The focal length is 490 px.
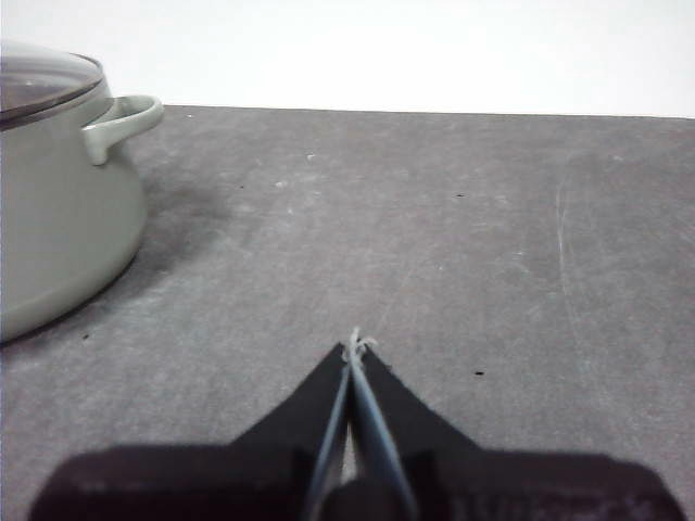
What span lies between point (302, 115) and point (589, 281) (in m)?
0.49

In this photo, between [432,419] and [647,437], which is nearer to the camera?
[432,419]

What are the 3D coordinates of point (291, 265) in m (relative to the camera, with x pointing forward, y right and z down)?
(0.382, -0.050, 0.005)

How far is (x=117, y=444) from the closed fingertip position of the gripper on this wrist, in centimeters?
17.6

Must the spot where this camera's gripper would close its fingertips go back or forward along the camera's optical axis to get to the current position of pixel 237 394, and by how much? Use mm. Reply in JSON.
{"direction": "forward", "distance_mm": 138}

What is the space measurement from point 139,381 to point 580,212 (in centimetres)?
39.1

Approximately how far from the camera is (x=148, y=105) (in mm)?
334

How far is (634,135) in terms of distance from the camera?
635 millimetres

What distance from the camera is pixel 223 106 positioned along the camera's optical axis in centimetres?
74.6

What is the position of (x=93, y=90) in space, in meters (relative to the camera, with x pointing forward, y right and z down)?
(0.308, -0.164, -0.106)

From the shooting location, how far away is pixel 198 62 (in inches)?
27.54

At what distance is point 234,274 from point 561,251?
26.2 centimetres

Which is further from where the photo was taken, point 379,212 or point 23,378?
point 379,212

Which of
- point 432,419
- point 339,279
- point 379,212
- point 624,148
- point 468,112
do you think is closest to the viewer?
point 432,419

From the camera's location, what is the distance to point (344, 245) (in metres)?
0.41

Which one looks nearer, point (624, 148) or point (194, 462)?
point (194, 462)

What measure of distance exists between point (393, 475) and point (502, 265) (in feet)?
1.06

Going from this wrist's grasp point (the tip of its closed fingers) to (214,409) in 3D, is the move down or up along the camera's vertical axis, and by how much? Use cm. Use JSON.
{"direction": "down", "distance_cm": 5.5}

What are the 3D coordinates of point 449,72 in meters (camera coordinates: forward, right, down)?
(0.678, 0.128, -0.258)

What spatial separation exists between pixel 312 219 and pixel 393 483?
0.38 m

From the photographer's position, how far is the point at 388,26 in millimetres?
654

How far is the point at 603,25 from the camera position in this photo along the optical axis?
24.77 inches

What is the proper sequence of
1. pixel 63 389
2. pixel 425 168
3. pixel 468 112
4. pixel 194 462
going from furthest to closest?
1. pixel 468 112
2. pixel 425 168
3. pixel 63 389
4. pixel 194 462

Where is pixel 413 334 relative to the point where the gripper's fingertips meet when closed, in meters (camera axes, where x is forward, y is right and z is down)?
(0.180, 0.037, 0.023)

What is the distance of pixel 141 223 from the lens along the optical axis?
14.38 inches

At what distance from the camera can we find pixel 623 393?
0.901 ft

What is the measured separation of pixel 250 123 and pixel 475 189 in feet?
1.14
